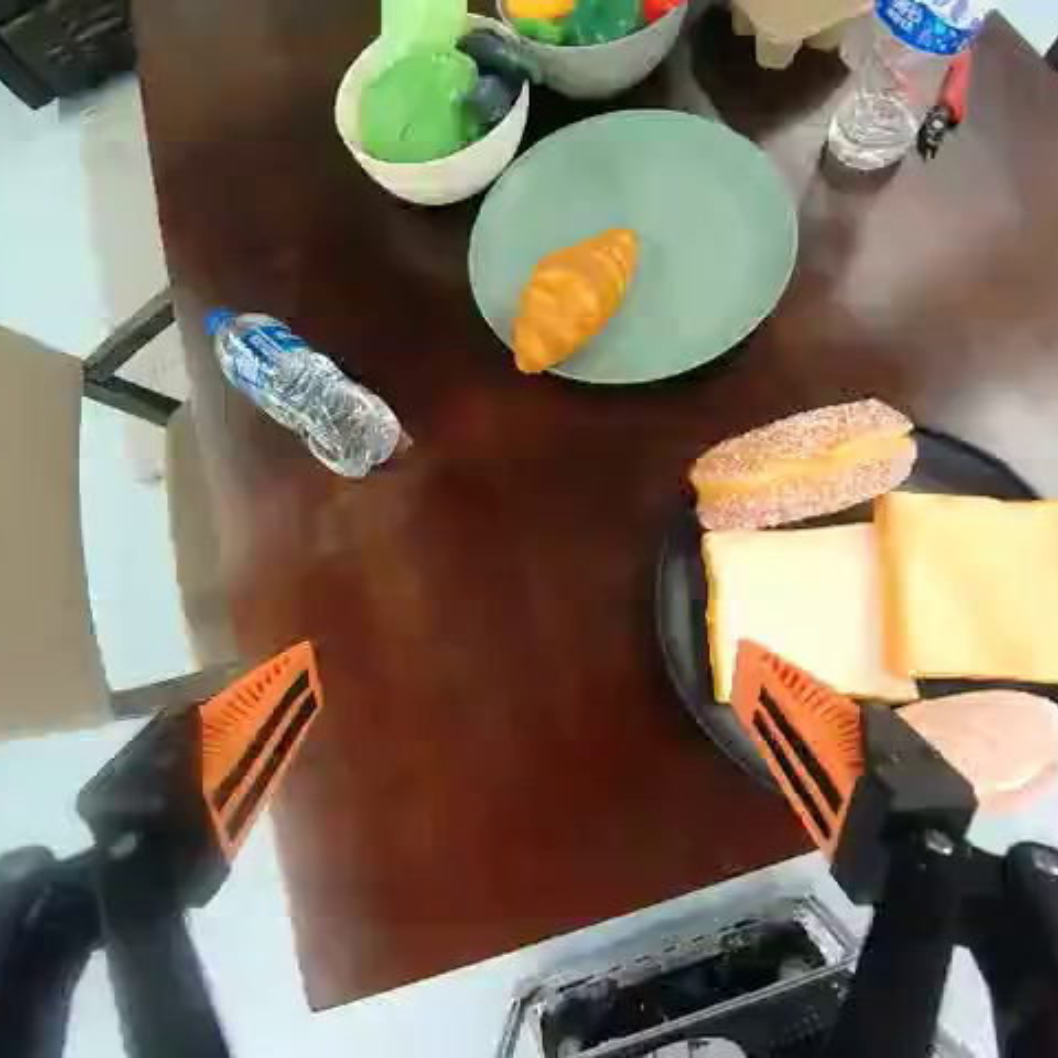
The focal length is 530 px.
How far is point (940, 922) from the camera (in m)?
0.091
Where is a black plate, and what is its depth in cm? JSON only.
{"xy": [951, 468], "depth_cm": 34.2}
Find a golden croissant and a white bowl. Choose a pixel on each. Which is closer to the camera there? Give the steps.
Golden croissant: at (574, 292), depth ≈ 37.3 cm
White bowl: at (441, 181), depth ≈ 43.0 cm
Compare the depths: 37.3 < 43.0
Closer: golden croissant
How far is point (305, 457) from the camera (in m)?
0.430
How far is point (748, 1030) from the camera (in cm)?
62.4
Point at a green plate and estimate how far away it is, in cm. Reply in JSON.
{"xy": [666, 175], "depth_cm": 43.5}
